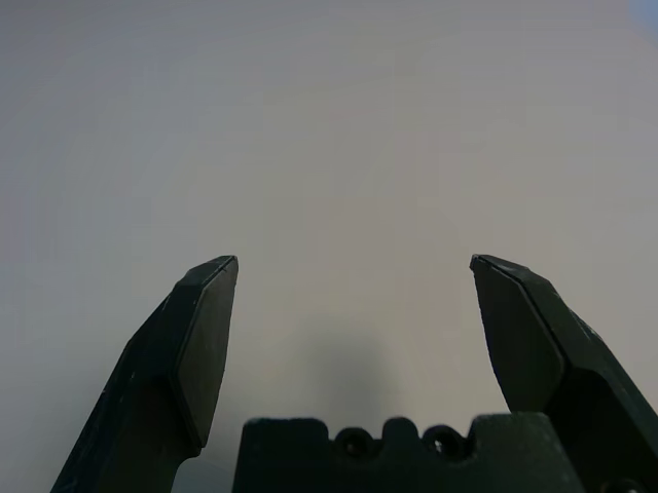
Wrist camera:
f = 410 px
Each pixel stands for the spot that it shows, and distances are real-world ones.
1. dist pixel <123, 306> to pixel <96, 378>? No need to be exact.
4 centimetres
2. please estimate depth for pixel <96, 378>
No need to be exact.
18 centimetres
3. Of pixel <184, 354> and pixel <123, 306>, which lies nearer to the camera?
Pixel <184, 354>
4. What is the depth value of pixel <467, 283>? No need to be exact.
22 centimetres
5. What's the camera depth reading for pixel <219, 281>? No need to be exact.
11 centimetres
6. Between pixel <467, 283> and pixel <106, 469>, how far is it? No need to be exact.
19 centimetres
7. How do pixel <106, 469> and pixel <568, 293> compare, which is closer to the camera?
Pixel <106, 469>
